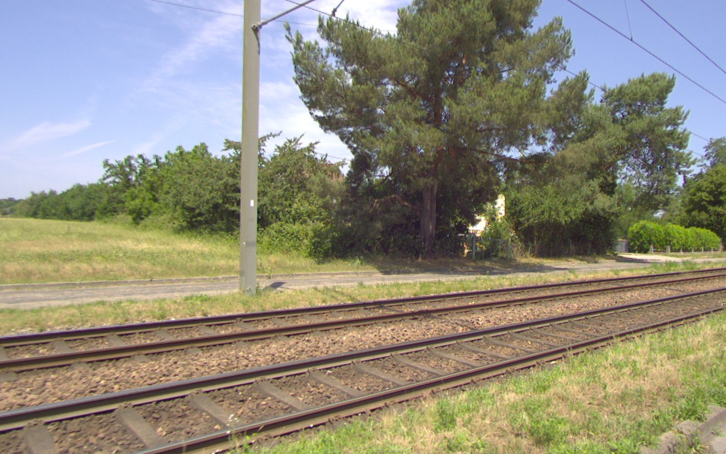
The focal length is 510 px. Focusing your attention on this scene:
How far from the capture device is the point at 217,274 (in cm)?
1763

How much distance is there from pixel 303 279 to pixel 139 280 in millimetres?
5375

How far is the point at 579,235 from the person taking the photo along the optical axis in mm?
38159

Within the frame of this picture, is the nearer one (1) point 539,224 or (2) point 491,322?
(2) point 491,322

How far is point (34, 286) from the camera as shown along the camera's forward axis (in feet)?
46.0

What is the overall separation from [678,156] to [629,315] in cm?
2693

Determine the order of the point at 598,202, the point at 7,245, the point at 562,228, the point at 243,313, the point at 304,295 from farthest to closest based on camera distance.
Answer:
the point at 562,228, the point at 598,202, the point at 7,245, the point at 304,295, the point at 243,313

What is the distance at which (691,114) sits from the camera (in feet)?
104

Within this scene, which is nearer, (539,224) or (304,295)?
(304,295)

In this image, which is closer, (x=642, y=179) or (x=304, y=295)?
(x=304, y=295)

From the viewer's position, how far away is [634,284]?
1699 cm

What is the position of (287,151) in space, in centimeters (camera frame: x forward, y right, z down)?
(3475, -509, -488)

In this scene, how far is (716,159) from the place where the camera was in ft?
229

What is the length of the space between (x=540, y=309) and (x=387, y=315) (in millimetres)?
3927

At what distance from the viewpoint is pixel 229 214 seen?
125ft

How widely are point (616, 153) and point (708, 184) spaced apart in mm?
35293

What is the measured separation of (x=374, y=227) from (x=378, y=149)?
3.99 m

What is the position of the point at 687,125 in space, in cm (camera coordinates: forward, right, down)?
(3132, 2039, -608)

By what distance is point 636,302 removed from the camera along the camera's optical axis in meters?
13.5

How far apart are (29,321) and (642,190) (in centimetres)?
3787

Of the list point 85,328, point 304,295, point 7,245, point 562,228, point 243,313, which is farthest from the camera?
point 562,228

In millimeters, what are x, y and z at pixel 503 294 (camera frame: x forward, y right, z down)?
(14341, 3999, 1867)

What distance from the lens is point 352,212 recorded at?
2421 cm
